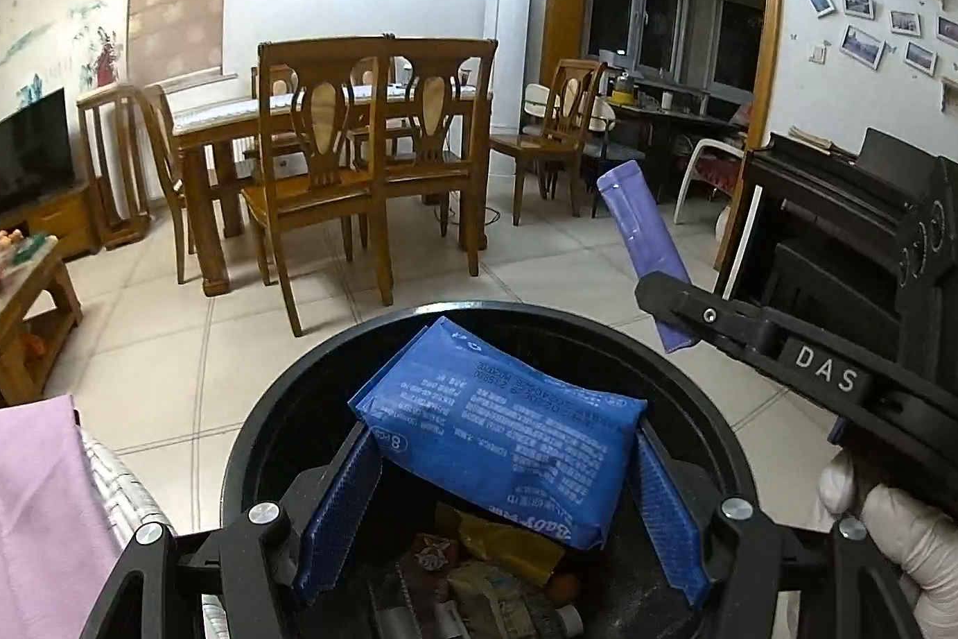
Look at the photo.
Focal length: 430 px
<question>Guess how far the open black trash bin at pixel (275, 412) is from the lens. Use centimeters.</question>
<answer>About 22.1 cm.</answer>
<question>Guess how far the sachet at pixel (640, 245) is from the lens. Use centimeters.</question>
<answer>About 21.4 cm.</answer>
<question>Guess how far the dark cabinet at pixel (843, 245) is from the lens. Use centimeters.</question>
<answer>About 142.3 cm.</answer>
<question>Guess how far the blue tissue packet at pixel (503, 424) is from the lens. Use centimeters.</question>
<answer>About 10.6 cm.</answer>
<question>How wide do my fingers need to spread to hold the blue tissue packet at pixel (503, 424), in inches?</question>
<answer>Something like 1.6 in.</answer>
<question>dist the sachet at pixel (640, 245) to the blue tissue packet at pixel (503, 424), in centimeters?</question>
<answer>That's roughly 14.6 cm.</answer>
